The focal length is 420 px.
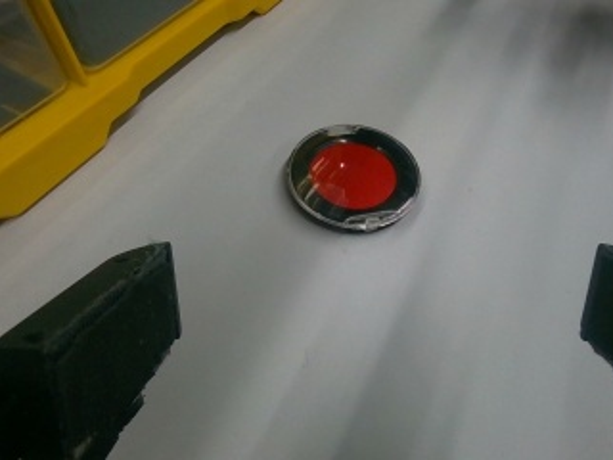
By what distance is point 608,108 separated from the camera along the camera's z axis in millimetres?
242

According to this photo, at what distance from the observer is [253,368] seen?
0.506 feet

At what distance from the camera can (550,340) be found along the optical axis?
16.0 cm

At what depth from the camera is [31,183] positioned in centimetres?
18.5

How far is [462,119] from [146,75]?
0.569 ft

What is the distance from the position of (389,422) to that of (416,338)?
0.110 ft

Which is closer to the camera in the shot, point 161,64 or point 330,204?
point 330,204

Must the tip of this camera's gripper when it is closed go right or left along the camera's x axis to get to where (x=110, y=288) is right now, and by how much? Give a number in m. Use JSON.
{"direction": "left", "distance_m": 0.051}

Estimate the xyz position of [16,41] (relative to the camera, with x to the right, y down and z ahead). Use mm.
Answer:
(-110, -72, 168)

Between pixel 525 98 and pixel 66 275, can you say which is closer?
pixel 66 275

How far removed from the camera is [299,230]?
188mm

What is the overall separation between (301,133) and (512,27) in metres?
0.19

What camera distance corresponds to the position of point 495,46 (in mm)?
275

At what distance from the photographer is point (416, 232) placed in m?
0.19

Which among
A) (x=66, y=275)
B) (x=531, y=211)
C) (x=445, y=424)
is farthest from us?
(x=531, y=211)

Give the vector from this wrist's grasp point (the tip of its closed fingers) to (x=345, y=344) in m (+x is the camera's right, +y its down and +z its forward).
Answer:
(-0.004, 0.036, 0.048)

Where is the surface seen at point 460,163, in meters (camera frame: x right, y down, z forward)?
(0.082, -0.035, 0.213)

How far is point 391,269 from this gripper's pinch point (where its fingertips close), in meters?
0.07

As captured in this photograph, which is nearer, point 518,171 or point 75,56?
point 75,56

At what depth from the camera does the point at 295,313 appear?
167mm

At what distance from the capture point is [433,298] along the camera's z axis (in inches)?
6.71

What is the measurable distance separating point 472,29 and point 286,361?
263mm

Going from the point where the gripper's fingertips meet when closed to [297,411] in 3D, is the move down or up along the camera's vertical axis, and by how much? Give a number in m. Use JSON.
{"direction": "down", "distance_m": 0.056}

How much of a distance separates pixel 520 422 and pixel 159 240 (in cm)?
16.0

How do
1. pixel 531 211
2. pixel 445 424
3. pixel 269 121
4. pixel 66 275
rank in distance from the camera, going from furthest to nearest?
pixel 269 121 > pixel 531 211 > pixel 66 275 > pixel 445 424

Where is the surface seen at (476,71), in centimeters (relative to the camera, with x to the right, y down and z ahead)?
(10.9, -10.2, 25.9)
